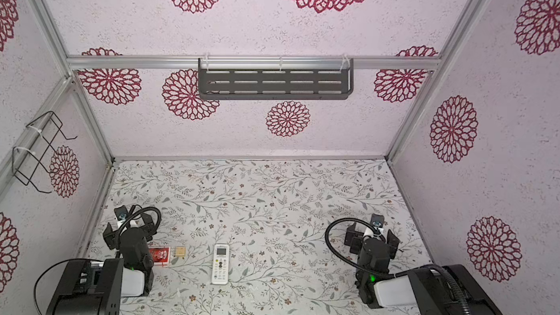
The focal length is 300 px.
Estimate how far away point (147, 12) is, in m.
0.845
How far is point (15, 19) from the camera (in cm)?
75.3
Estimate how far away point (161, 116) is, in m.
1.126
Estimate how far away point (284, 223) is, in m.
1.040
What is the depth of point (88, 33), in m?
0.889
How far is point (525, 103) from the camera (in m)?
0.702
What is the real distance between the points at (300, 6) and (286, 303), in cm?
84.7
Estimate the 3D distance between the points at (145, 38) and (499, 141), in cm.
102.9
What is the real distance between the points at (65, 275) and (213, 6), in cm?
77.0
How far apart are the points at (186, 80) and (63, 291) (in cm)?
76.3
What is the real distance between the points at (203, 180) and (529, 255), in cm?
96.2
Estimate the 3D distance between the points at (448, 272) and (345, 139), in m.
0.775
